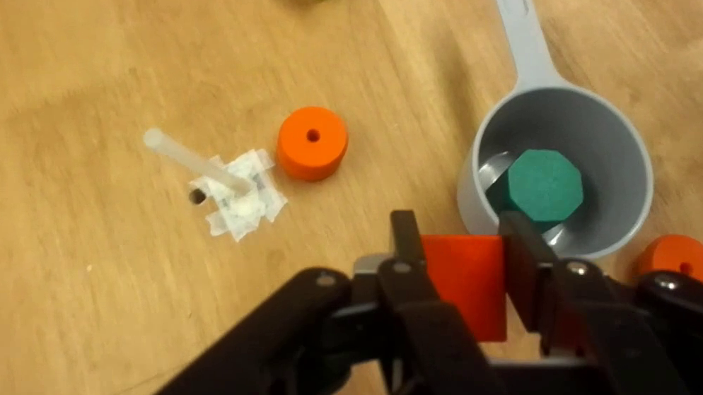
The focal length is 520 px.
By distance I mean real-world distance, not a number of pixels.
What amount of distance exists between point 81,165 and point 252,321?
225 millimetres

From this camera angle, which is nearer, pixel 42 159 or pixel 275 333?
pixel 275 333

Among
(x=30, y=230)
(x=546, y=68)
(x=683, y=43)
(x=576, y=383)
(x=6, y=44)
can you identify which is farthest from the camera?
(x=683, y=43)

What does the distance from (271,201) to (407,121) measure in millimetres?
91

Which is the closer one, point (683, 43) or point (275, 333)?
point (275, 333)

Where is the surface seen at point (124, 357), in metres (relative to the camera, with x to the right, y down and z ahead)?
(-0.112, 0.079, 0.261)

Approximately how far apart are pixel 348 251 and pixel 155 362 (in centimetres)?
11.1

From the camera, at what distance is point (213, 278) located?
0.274 meters

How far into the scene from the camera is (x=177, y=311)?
0.881 feet

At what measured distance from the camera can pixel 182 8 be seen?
0.316 meters

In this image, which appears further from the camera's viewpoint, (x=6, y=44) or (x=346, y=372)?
(x=6, y=44)

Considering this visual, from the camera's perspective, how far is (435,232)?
28.7cm

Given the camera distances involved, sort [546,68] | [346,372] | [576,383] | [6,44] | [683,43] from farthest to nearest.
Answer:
[683,43] → [6,44] → [546,68] → [346,372] → [576,383]

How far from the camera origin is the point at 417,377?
0.086 metres

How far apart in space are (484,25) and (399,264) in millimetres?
242

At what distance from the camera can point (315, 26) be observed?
1.041 feet

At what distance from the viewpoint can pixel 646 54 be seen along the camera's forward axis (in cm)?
32.4

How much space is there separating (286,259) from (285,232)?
0.58 inches

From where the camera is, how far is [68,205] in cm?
28.0

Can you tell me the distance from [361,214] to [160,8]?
0.176m

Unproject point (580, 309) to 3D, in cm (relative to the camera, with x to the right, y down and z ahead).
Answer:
(4.6, 2.2, 10.3)

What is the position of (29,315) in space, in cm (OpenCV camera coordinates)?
(-16.1, 5.9, 26.4)

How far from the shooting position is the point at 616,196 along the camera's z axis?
254mm
